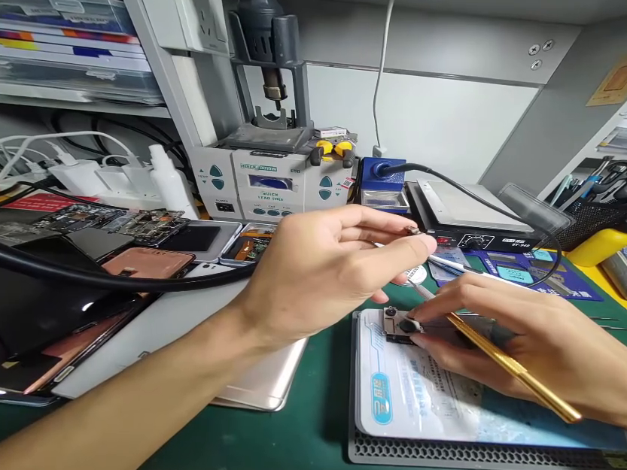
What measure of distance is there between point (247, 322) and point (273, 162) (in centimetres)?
23.8

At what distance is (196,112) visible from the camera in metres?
0.36

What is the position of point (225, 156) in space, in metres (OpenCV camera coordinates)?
(-0.097, -0.117, 0.297)

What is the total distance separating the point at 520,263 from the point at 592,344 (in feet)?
0.82

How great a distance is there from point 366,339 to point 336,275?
4.57 inches

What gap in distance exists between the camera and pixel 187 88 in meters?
0.34

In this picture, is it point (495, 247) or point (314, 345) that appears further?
point (495, 247)

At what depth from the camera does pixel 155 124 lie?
433mm

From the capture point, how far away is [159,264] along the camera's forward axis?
10.59 inches

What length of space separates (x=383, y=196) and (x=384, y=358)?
0.30 metres

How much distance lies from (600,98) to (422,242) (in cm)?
38.9

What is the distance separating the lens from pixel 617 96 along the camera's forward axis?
0.803 feet

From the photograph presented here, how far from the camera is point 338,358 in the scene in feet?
0.63

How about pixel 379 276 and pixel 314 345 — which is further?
pixel 314 345

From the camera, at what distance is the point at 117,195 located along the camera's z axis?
417 millimetres

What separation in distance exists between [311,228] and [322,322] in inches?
2.35

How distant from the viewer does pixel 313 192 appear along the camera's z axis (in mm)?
303

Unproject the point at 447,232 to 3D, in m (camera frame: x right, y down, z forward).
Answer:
(0.185, -0.005, 0.309)

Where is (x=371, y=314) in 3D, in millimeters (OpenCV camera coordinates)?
(51, 90, 195)

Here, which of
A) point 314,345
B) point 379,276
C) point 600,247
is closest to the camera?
point 379,276

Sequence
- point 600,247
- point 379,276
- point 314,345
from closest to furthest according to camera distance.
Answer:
point 379,276 < point 314,345 < point 600,247

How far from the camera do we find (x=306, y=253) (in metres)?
0.12
